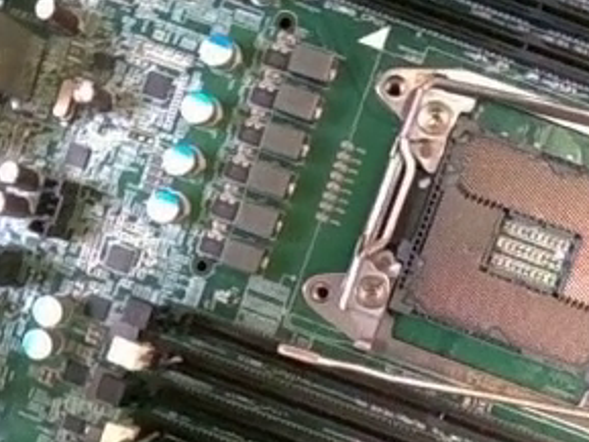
What's the camera depth reading for the open processor socket at (526, 241)?
A) 204 mm
B) 133 mm
C) 87 mm

A) 204 mm

How much distance separates the camera from the spot at (388, 296)?
A) 94 mm
B) 203 mm

B) 203 mm

How far from the camera would you say the spot at (117, 194) is?
A) 417 mm
B) 220 mm

B) 220 mm

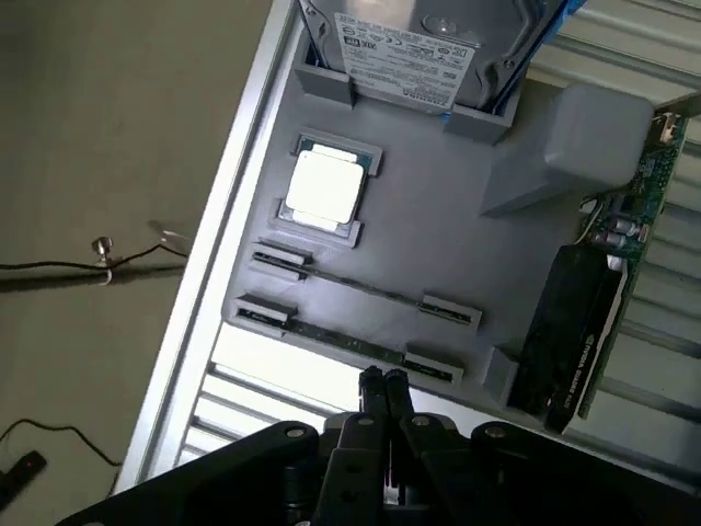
What's the camera depth reading for the floor at (98, 133)?
A) 2156 mm
B) 1204 mm

B) 1204 mm

How much distance separates the camera from the spot at (590, 174)?
A) 79 mm
B) 136 mm

B) 136 mm

How far from the camera would you say the spot at (54, 472) is?
A) 1227 mm
B) 3858 mm
C) 1798 mm
D) 2633 mm

A) 1227 mm

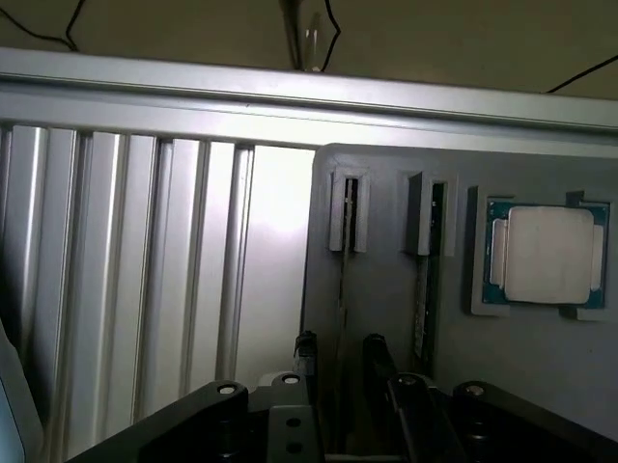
What's the camera depth reading for the holder at (386, 206)?
A) 96 mm
B) 176 mm
C) 325 mm

B) 176 mm

How much distance separates the camera from the square silver processor at (546, 256)?
A) 281 mm
B) 163 mm

B) 163 mm

How far from the camera would you say the spot at (327, 294) is?
A) 179 mm
B) 114 mm
C) 279 mm
D) 73 mm

A) 179 mm

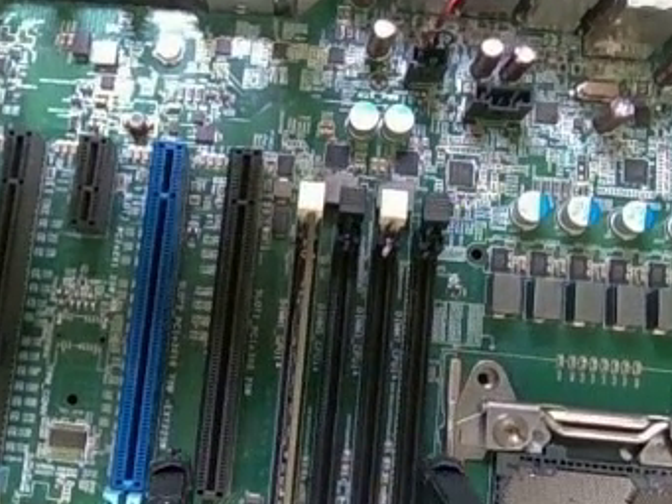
What's the camera depth reading for the spot at (548, 176)?
A) 44 mm
B) 216 mm
C) 127 mm
D) 75 mm

B) 216 mm

How much distance separates the camera from the empty processor socket at (590, 473)?
A) 201 mm
B) 364 mm
C) 660 mm
D) 111 mm

A) 201 mm

How far from the camera would you say the spot at (373, 69) is?
A) 219 mm
B) 534 mm
C) 834 mm
D) 342 mm

A) 219 mm

